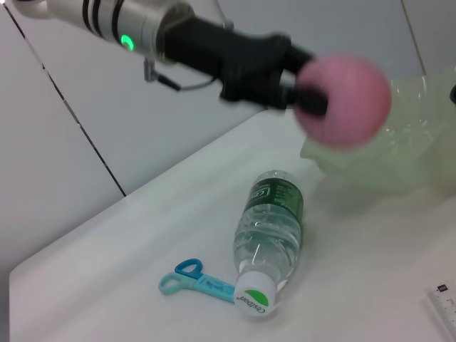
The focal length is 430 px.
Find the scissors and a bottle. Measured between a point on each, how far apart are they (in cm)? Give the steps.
Scissors: pixel (194, 281), depth ≈ 43.8 cm
Bottle: pixel (268, 233), depth ≈ 37.2 cm
Offset across the image ≈ 9.0 cm
Depth offset = 43.8 − 37.2 = 6.6 cm
Distance = √(offset across the image² + depth offset²) = √(9.0² + 6.6²) = 11.2 cm
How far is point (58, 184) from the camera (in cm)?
80.8
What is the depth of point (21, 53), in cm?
75.9
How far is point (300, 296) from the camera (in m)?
0.358
